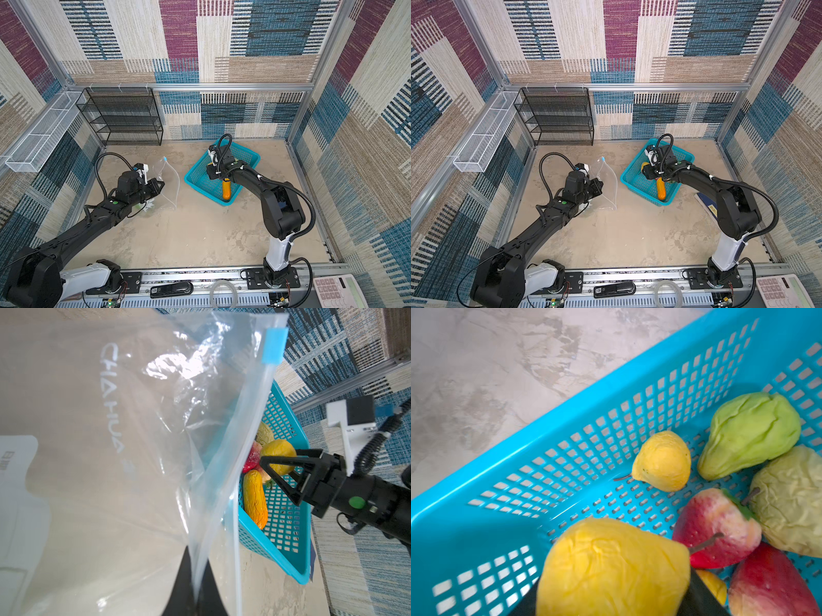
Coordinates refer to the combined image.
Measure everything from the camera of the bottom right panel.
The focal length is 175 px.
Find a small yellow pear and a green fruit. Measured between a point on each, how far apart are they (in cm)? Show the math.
Small yellow pear: pixel (664, 462), depth ≈ 15.2 cm
Green fruit: pixel (749, 434), depth ≈ 14.5 cm
Difference in the image plane ≈ 7.2 cm
Depth difference = 15.2 − 14.5 = 0.7 cm
Distance = √(difference in the image plane² + depth difference²) = √(7.2² + 0.7²) = 7.2 cm
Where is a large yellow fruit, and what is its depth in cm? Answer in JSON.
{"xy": [612, 568], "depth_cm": 6.0}
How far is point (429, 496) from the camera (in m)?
0.111
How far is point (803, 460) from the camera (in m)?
0.140
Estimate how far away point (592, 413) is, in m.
0.119
